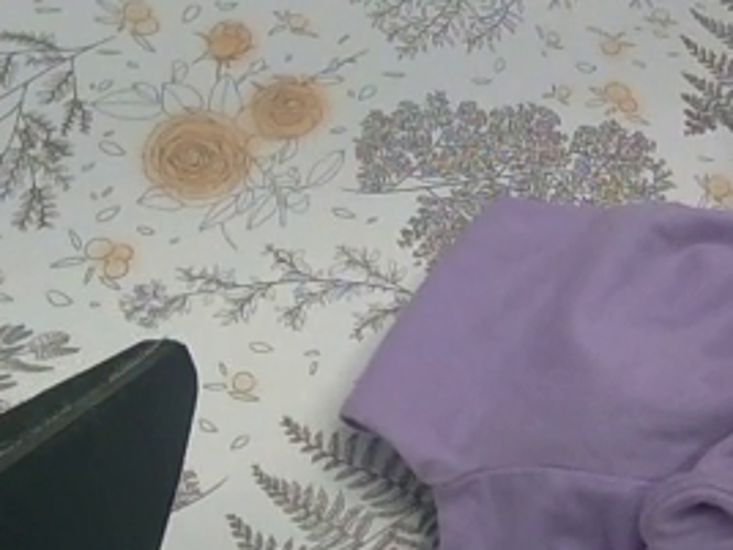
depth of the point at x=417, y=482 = 37.2 cm.
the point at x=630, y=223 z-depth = 37.9 cm.
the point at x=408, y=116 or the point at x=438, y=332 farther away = The point at x=408, y=116.
